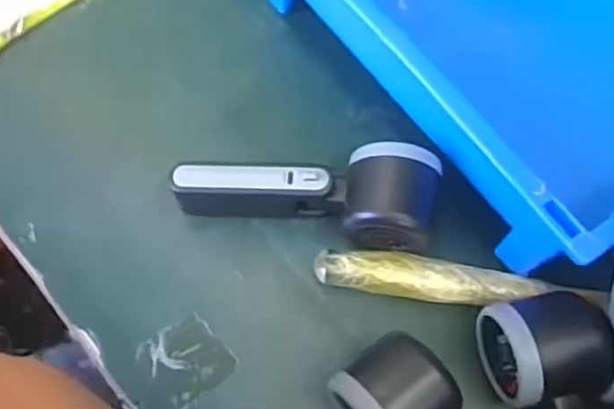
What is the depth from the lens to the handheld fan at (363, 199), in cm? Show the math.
Edges: (170, 179), (436, 199)
Physical size across the line of sight: about 17.2 cm
Apparent size = sqrt((436 - 170)^2 + (199 - 179)^2) = 267 px
Focal length: about 640 px
Depth = focal length * physical size / apparent size = 640 * 17.2 / 267 = 41.2 cm
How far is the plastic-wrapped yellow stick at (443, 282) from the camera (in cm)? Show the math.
Edges: (313, 262), (605, 304)
Physical size across the line of sight: about 18.6 cm
Apparent size = sqrt((605 - 313)^2 + (304 - 262)^2) = 295 px
Depth = focal length * physical size / apparent size = 640 * 18.6 / 295 = 40.4 cm
